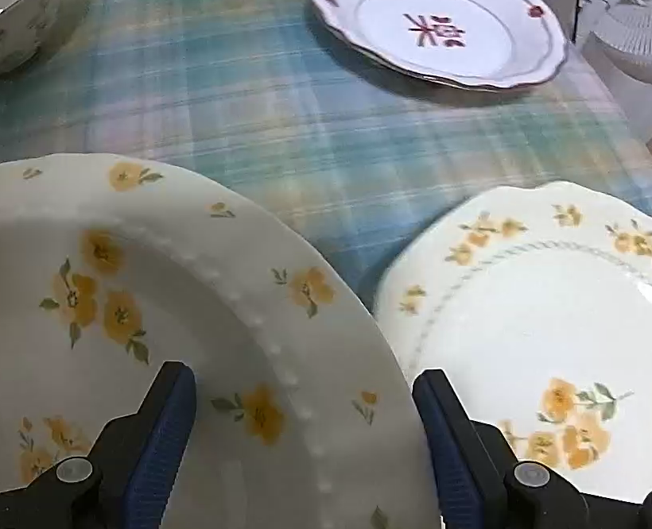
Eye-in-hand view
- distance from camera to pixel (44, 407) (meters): 0.125
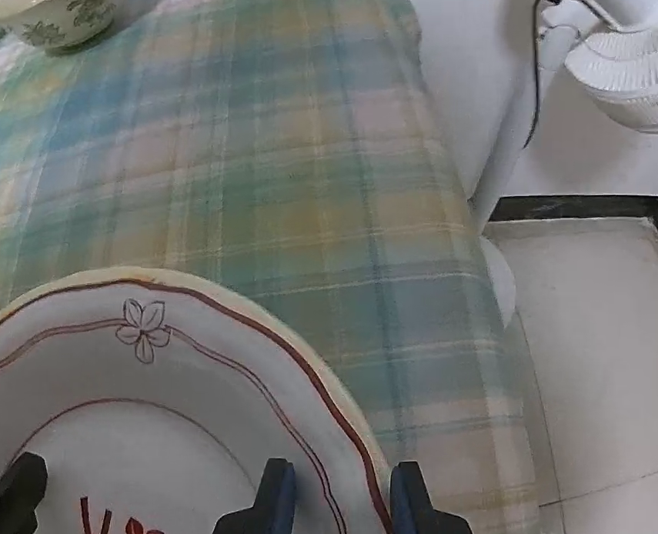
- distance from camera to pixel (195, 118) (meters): 0.254
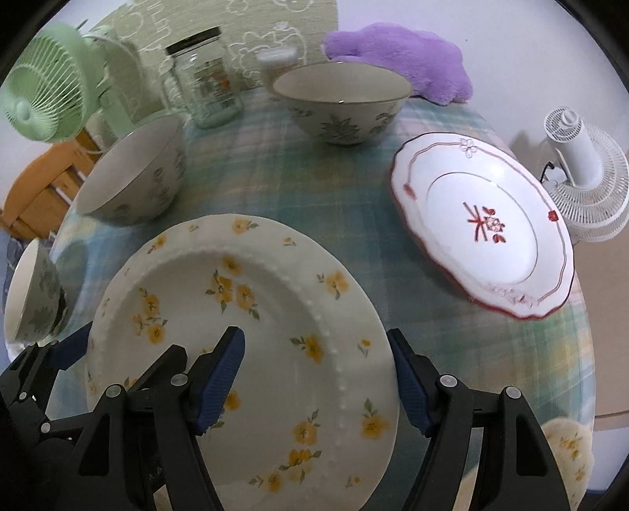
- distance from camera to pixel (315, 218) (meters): 0.178
